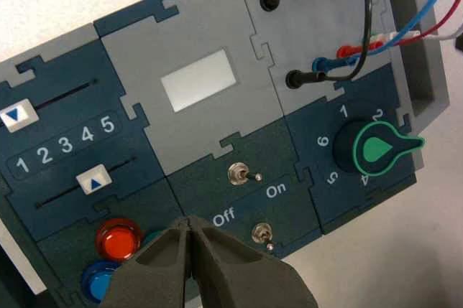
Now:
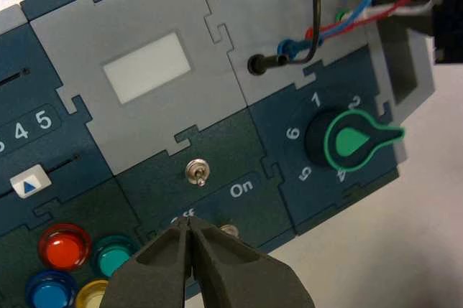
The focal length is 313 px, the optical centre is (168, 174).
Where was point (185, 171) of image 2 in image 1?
[228, 173]
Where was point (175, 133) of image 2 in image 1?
[220, 139]
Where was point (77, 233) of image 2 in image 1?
[130, 228]
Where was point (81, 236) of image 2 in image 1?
[134, 230]
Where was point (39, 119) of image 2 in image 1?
[104, 124]
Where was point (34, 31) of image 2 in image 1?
[104, 47]
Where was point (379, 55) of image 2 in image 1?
[400, 72]
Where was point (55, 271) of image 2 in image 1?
[110, 261]
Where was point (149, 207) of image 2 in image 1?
[194, 205]
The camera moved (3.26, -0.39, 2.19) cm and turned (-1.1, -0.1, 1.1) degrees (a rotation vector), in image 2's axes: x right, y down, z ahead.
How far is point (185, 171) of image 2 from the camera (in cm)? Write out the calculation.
Same point in image 1: (228, 173)
Lens distortion: small
With the camera's turn undone = (228, 173) rotated by (1.1, 0.1, -1.1) degrees = (228, 166)
Shift in x = 228 - 185 = 43 px
Pixels from centre = 228 - 168 = 60 px
Depth = (focal length * move right - pixels from centre * move ahead) / shift = (313 * 3.26 - 60 * 2.19) / 43 = (1020.38 - 131.4) / 43 = 888.98 / 43 = 20.7 cm
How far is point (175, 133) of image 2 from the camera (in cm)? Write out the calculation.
Same point in image 1: (220, 139)
Lens distortion: small
With the camera's turn undone = (220, 139) rotated by (1.1, 0.1, -1.1) degrees = (220, 132)
Shift in x = 220 - 175 = 45 px
Pixels from centre = 220 - 168 = 52 px
Depth = (focal length * move right - pixels from centre * move ahead) / shift = (313 * 3.26 - 52 * 2.19) / 45 = (1020.38 - 113.88) / 45 = 906.5 / 45 = 20.1 cm
